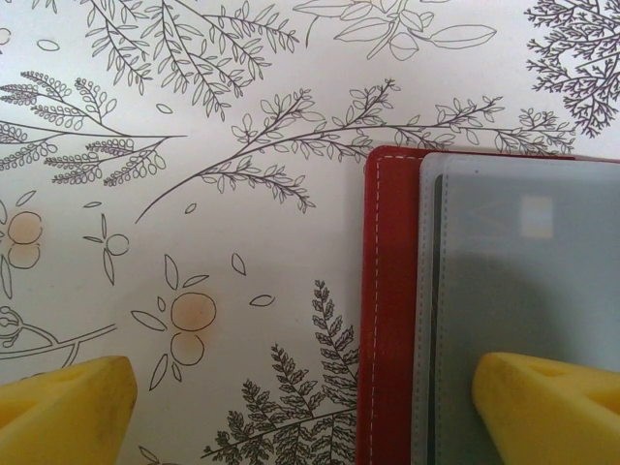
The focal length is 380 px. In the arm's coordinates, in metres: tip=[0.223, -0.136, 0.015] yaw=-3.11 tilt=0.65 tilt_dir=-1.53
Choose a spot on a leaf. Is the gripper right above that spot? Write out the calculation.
Leaf: at (145, 319)
Going straight down, the gripper lands at: (320, 366)
Offset right in the picture ≈ -0.050 m
Offset up in the picture ≈ 0.014 m
Picture right, in the arm's axes = (cos(yaw), sin(yaw)) = (cos(-3.11), sin(-3.11)) = (-1.000, -0.032)
Picture up, in the arm's axes = (-sin(yaw), cos(yaw)) = (0.032, -1.000)
Move = offset right × picture right + offset up × picture up = -0.050 × (-1.000, -0.032) + 0.014 × (0.032, -1.000) = (0.050, -0.012) m
Goal = tip + move = (0.223, -0.136) + (0.050, -0.012) = (0.273, -0.148) m
Distance to move = √(0.050² + (-0.012)²) = 0.051 m
Lined up (within 0.02 m)? 0.051 ≥ 0.02, so no
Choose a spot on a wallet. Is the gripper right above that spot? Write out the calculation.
Wallet: at (491, 251)
Going straight down, the gripper lands at: (320, 366)
Offset right in the picture ≈ 0.044 m
Offset up in the picture ≈ 0.030 m
Picture right, in the arm's axes = (cos(yaw), sin(yaw)) = (cos(-3.11), sin(-3.11)) = (-1.000, -0.032)
Picture up, in the arm's axes = (-sin(yaw), cos(yaw)) = (0.032, -1.000)
Move = offset right × picture right + offset up × picture up = 0.044 × (-1.000, -0.032) + 0.030 × (0.032, -1.000) = (-0.043, -0.031) m
Goal = tip + move = (0.223, -0.136) + (-0.043, -0.031) = (0.180, -0.167) m
Distance to move = √((-0.043)² + (-0.031)²) = 0.053 m
Lined up (within 0.02 m)? 0.053 ≥ 0.02, so no
